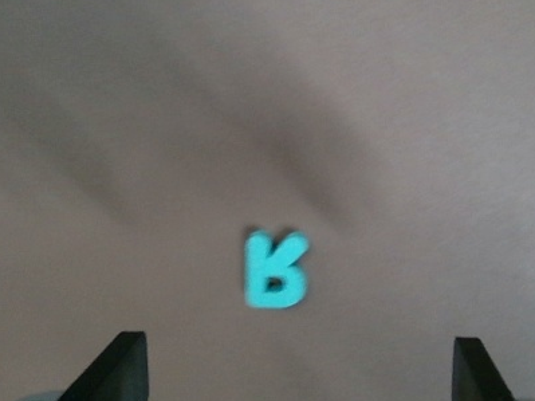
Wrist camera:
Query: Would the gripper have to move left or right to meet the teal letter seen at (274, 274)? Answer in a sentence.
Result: In the photo, the teal letter seen at (274, 274) is found to the left of the gripper.
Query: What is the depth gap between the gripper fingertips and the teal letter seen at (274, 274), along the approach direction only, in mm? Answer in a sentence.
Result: Along where the gripper points, the separation between its tips and the teal letter seen at (274, 274) is 65 mm.
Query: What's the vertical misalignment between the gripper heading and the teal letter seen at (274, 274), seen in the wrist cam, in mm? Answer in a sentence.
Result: The up/down move of the end effector in its own frame that lines it up with the teal letter seen at (274, 274) is 9 mm up.
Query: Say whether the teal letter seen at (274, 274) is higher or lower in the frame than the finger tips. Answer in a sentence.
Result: In the frame, the teal letter seen at (274, 274) appears higher than the finger tips.
